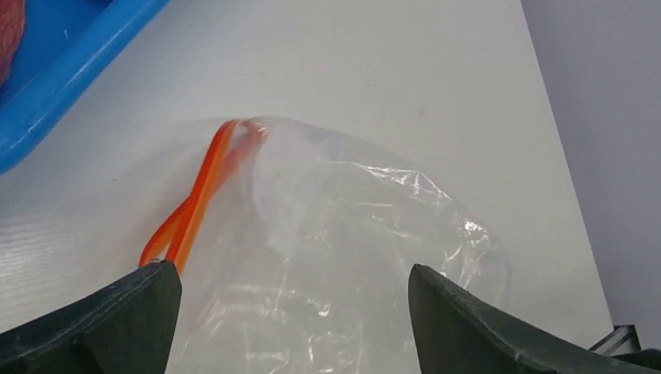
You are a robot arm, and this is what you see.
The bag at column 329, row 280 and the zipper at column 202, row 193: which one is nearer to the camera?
the zipper
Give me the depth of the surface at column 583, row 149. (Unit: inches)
Around 30.6 in.
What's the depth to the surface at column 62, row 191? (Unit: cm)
About 30.0 cm from the camera.
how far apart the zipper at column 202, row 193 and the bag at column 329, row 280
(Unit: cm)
Best guess: 14.3 cm.
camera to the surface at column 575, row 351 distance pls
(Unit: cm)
Roughly 8.1 cm from the viewpoint.
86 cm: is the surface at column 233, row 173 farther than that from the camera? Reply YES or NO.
NO
